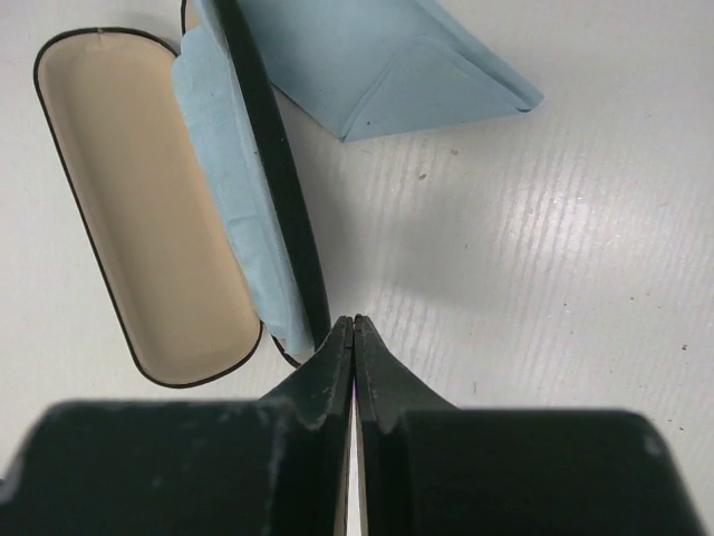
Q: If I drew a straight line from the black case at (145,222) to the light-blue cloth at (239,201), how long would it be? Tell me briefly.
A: approx 58 mm
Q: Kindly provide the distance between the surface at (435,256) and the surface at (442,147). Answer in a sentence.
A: It's about 47 mm.
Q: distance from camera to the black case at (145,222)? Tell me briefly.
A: Somewhere near 218 mm.
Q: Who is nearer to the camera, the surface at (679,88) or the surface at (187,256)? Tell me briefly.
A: The surface at (679,88), I think.
